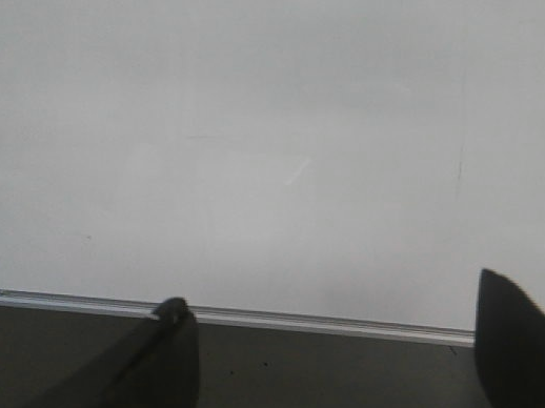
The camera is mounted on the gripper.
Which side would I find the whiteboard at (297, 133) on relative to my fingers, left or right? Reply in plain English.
In the photo, the whiteboard at (297, 133) is found to the left of the gripper.

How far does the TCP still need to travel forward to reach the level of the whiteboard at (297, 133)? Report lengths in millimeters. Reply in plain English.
The axial distance from the jaws to the whiteboard at (297, 133) is 227 millimeters.

